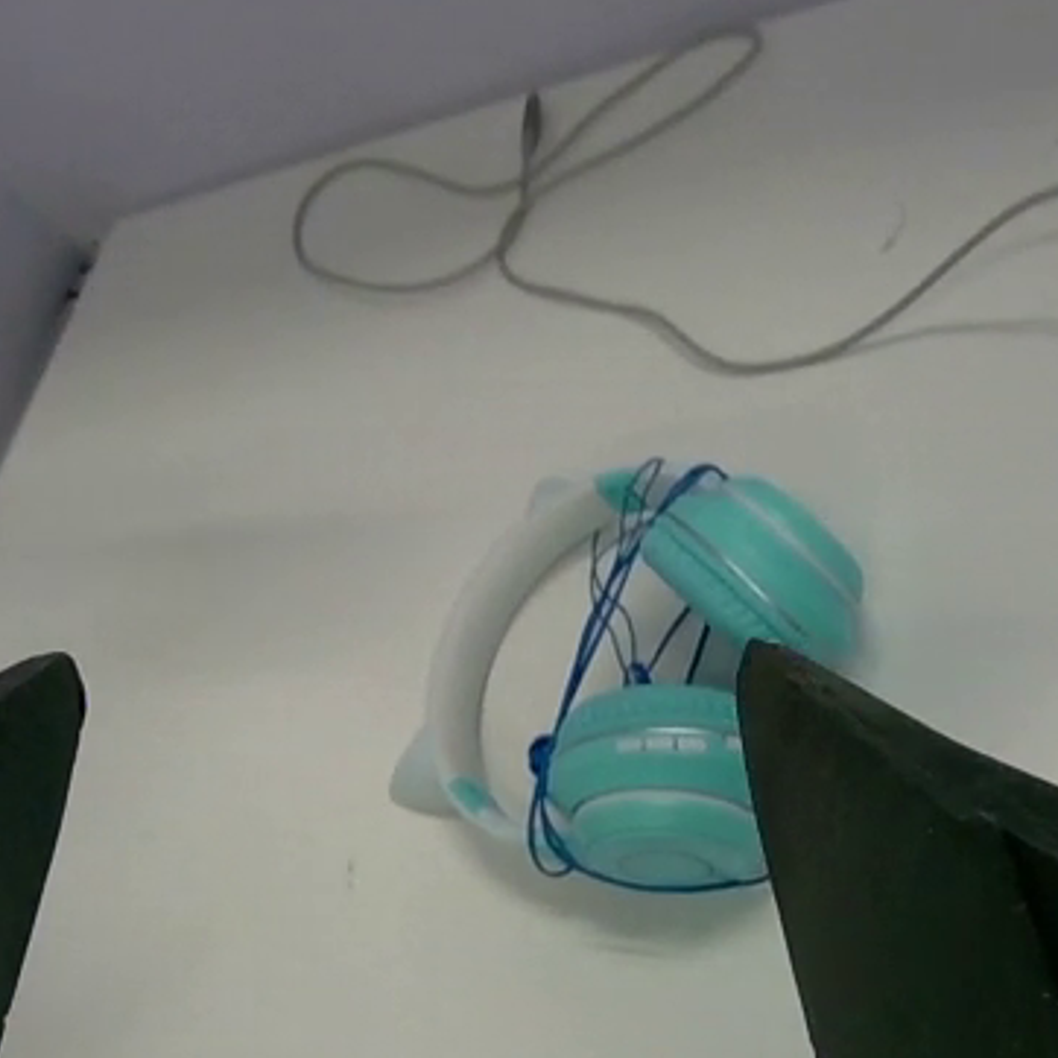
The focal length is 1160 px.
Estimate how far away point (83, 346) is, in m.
0.892
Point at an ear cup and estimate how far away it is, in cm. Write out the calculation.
Position in the image: (653, 799)
Opposite edges: (629, 687), (667, 888)
Size in the image = √((667 - 629)² + (888 - 687)²) = 205 px
Physical size ≈ 7.1 cm
Distance = focal length × physical size / size in the image = 1160 × 7.1 / 205 = 40.2 cm
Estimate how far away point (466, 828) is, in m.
0.499
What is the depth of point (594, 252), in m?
0.639
